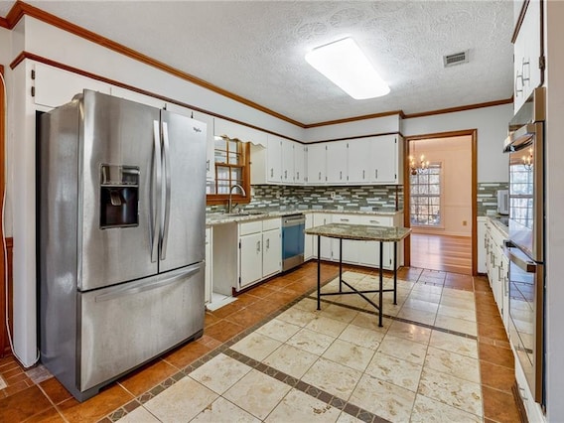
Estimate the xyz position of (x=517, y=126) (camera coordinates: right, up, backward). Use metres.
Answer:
(1.14, 0.41, -1.44)

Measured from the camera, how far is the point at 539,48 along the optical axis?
1.17 m

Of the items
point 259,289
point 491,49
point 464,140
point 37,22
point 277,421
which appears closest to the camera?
point 277,421

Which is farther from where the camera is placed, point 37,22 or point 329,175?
point 329,175

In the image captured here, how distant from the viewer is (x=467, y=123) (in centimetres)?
435

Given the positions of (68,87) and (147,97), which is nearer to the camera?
(68,87)

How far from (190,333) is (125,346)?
0.54m

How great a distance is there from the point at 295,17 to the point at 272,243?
8.74ft

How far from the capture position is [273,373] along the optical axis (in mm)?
1947

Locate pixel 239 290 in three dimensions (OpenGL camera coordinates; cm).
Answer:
(-52, -96, -345)

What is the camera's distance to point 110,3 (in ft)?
6.16

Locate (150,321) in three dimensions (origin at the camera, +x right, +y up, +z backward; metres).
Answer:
(-0.92, -0.77, -1.96)

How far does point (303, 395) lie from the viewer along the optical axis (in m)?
1.75

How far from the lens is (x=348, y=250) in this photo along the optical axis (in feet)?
15.5

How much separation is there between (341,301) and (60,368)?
2559 mm

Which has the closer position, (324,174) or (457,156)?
(324,174)

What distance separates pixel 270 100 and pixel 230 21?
188 cm

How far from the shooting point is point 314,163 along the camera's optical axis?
535cm

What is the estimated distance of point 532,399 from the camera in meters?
1.31

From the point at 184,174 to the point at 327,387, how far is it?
1.78 metres

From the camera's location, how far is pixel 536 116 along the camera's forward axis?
3.68 feet

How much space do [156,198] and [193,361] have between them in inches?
47.9

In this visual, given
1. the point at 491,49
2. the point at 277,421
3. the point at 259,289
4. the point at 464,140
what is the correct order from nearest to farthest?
the point at 277,421
the point at 491,49
the point at 259,289
the point at 464,140
